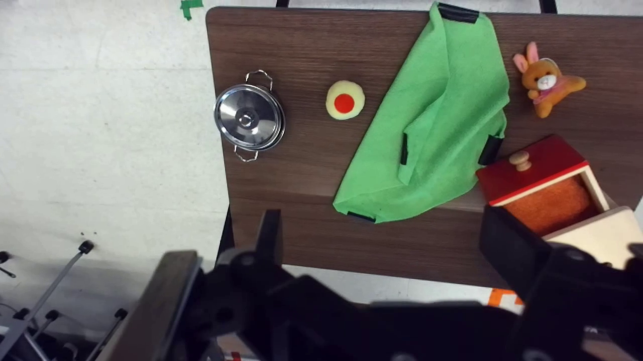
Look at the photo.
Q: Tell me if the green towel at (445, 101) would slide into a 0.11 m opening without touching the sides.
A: no
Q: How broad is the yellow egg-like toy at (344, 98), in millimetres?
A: 53 mm
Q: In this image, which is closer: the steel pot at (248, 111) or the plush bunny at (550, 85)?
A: the plush bunny
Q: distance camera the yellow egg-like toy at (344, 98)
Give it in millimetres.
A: 514 mm
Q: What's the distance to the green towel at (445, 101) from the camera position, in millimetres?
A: 505 mm
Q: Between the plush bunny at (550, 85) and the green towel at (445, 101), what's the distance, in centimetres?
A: 12.2 cm
